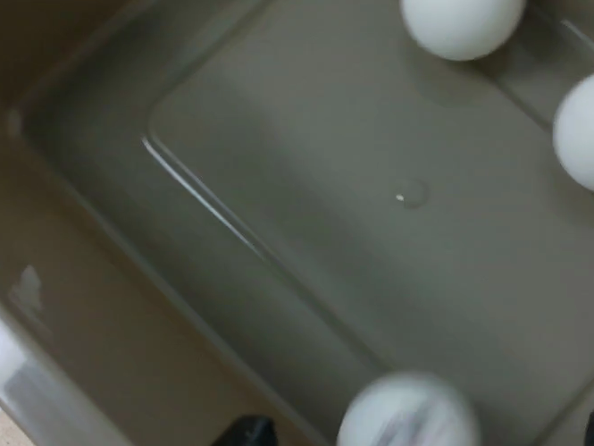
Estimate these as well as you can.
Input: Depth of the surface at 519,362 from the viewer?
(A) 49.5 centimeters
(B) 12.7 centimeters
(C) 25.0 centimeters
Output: C
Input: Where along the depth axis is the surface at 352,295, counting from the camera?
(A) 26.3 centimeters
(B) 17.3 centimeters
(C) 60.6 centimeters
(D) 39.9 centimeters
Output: A
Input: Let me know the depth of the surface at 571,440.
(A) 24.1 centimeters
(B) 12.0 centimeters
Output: A
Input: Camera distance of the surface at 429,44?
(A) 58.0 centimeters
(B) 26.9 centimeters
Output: B
